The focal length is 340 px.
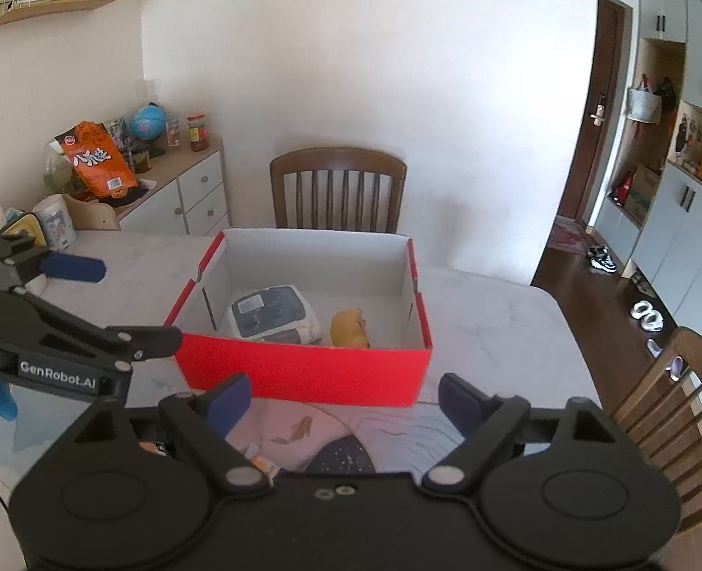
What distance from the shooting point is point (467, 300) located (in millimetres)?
546

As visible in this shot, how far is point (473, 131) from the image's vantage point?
102.0cm

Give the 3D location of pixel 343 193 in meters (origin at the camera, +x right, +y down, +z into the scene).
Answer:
(-0.026, -0.327, 1.190)

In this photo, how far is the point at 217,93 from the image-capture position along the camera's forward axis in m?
1.04

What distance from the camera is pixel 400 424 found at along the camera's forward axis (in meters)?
0.37

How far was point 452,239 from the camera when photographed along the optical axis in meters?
1.29

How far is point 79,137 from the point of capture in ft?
1.83

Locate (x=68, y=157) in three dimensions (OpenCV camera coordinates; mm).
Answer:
(-715, -336, 604)

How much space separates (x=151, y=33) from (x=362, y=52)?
83.6 centimetres

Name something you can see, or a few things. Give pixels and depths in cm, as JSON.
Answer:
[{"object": "snack bag", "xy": [96, 162], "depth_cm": 63.2}, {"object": "marble-look table", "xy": [488, 324], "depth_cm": 50.5}]

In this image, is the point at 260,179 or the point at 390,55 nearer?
the point at 390,55

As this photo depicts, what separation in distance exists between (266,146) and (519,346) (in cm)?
107.7

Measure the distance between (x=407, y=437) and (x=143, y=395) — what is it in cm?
33.5

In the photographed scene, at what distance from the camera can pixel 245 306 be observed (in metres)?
0.44

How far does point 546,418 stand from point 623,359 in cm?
199.1

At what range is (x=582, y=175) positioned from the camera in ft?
7.89

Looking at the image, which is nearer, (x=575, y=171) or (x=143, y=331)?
(x=143, y=331)

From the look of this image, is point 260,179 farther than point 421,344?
Yes
